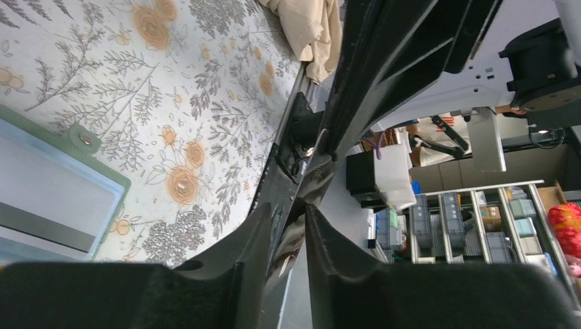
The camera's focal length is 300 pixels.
the surface at <181, 77> or the surface at <349, 247> farther away:
The surface at <181, 77>.
depth at the surface at <157, 243>:
27.8 centimeters.
the surface at <297, 262> depth (from camera):
49.2 centimeters.
